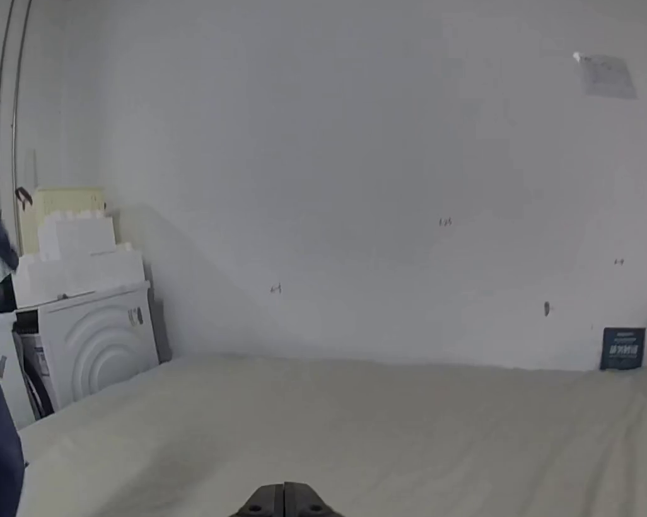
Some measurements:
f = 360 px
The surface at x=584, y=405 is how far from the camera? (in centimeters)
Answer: About 68cm.
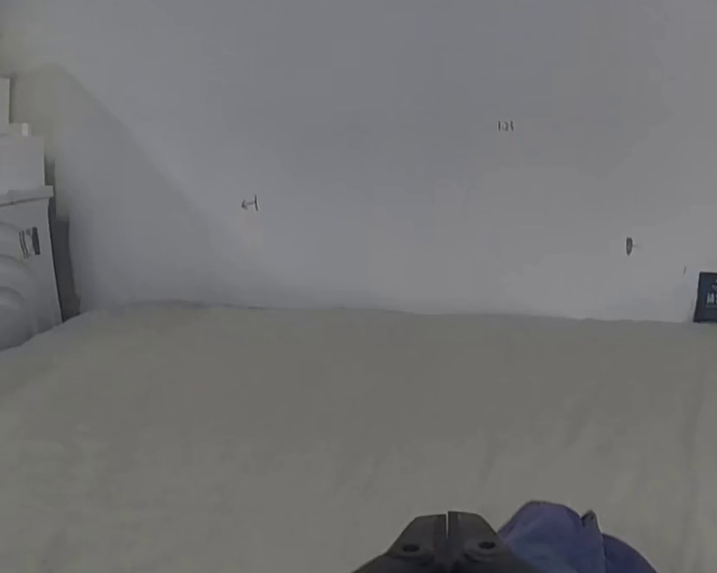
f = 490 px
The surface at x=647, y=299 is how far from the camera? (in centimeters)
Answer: About 113cm.
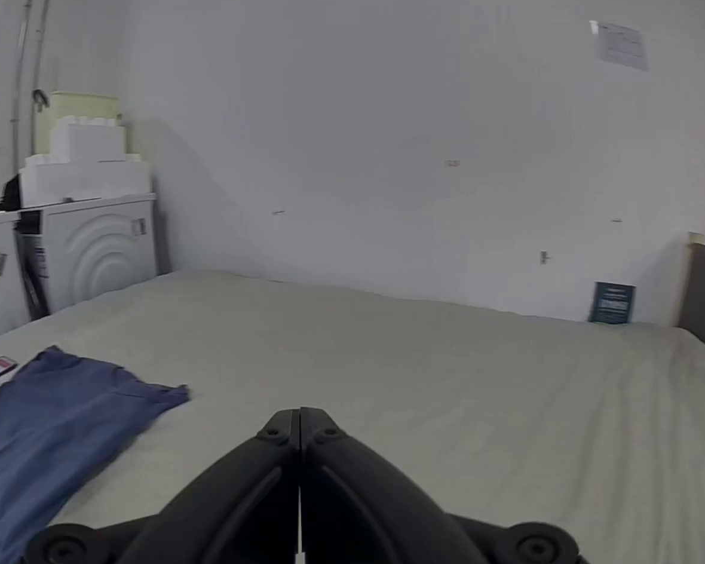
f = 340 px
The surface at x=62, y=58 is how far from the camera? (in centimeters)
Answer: About 121cm.
